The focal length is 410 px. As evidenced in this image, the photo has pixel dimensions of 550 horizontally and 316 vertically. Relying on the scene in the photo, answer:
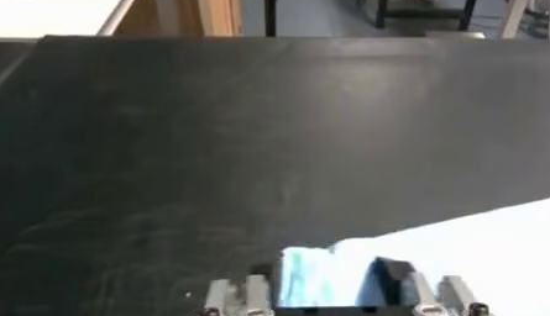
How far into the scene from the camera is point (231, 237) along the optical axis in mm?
246

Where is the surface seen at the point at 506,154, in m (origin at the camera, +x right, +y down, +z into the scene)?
(0.176, -0.003, 0.294)

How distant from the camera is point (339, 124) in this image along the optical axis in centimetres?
32.4

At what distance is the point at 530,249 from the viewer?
8.85 inches

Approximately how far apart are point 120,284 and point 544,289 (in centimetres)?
24.0

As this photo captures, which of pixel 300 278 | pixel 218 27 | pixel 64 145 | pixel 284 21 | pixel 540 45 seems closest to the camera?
pixel 300 278

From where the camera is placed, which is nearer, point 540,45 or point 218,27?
point 540,45

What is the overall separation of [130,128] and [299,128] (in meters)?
0.130

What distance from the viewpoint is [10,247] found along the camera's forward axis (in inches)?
9.68

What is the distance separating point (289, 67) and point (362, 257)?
215 millimetres

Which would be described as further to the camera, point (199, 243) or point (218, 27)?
point (218, 27)

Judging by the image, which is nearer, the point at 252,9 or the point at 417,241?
the point at 417,241

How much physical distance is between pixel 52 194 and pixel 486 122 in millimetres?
326

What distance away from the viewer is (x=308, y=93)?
1.172ft

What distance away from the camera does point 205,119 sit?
13.09 inches

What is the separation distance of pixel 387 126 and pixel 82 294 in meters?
0.237

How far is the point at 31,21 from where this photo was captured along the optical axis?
479mm

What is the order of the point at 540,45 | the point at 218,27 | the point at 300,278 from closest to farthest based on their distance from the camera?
the point at 300,278 < the point at 540,45 < the point at 218,27

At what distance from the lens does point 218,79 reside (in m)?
0.374

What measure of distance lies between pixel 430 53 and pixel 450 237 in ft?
0.783

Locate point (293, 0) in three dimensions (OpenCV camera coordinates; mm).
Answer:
(120, -969, 2541)

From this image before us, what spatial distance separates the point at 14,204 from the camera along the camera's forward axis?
0.888 feet

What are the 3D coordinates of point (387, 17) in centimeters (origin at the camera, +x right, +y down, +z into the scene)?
(63.1, -78.2, 224.6)
